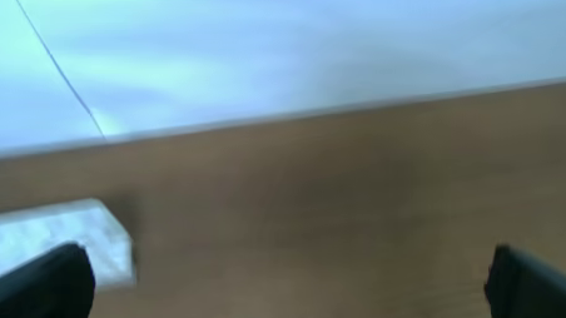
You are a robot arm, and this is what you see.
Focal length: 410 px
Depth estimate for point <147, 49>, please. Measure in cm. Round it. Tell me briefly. Roughly 43 cm from the viewpoint.
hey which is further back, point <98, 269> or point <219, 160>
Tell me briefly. I think point <219, 160>.
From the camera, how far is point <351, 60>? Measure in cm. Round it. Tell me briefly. 49 cm.
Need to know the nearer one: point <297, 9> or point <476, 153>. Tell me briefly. Point <297, 9> is closest.
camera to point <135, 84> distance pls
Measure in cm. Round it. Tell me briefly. It's 47 cm away.
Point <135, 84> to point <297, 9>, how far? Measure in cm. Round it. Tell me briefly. About 20 cm apart.
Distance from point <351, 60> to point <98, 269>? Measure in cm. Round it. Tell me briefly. Close to 36 cm.
